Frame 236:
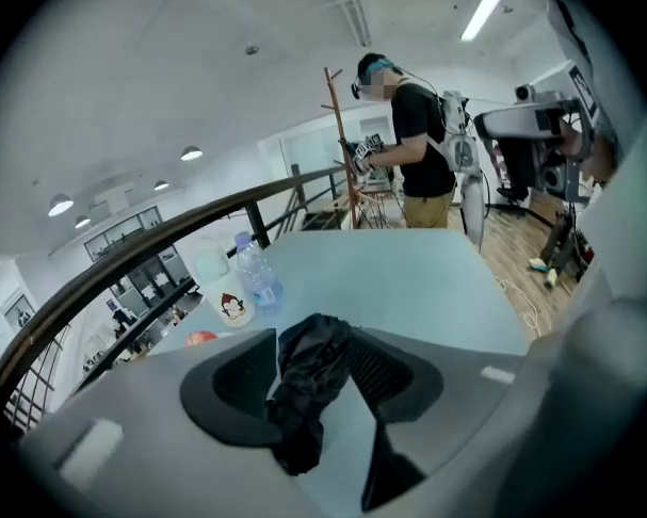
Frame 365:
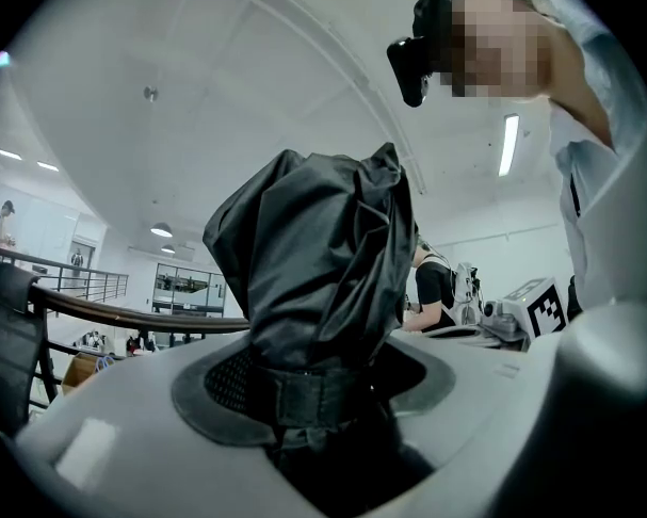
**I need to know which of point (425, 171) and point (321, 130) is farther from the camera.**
point (425, 171)

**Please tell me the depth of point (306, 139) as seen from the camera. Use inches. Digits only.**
94.2

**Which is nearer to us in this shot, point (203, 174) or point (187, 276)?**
point (203, 174)

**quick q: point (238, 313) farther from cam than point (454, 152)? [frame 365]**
Yes

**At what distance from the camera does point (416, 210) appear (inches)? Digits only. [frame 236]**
34.5

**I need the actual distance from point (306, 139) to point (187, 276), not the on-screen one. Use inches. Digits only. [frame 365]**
247.6

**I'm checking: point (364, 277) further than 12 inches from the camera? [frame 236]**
Yes

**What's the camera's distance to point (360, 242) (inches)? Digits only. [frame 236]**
24.5

